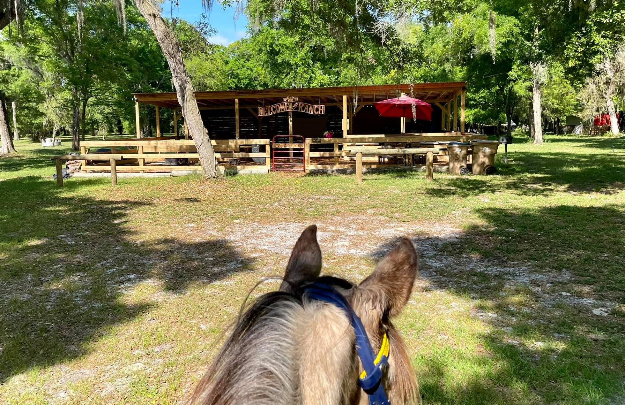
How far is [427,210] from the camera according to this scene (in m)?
7.72

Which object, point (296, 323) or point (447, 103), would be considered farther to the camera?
point (447, 103)

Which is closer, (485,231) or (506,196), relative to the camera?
(485,231)

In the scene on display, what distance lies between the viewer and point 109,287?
4.38 m

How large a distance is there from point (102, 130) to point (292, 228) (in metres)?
61.9

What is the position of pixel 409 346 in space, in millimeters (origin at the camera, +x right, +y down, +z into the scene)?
(740, 1098, 3076)

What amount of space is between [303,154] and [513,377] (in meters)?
16.5

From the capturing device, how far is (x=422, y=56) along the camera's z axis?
9.82 meters

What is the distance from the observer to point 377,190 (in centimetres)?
1006

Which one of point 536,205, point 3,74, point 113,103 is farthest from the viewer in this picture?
point 113,103

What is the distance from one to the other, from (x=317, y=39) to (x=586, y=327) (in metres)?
14.1

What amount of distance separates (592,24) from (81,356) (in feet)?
59.6

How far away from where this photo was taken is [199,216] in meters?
7.67

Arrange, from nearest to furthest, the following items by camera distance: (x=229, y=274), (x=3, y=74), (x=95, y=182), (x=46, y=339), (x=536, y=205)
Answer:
(x=46, y=339) < (x=229, y=274) < (x=536, y=205) < (x=95, y=182) < (x=3, y=74)

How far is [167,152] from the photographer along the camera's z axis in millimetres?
16484

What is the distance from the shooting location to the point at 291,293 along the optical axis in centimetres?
109

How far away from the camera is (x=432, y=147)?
1459cm

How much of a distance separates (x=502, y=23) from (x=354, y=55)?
17.9 meters

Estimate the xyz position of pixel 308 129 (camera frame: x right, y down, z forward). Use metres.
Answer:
(-0.22, -3.91, 21.48)

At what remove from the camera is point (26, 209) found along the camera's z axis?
27.7 ft

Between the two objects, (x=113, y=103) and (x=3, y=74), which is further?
(x=113, y=103)

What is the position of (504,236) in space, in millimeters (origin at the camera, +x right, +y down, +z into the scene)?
(2830, 497, 5949)

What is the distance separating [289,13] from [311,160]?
8531mm
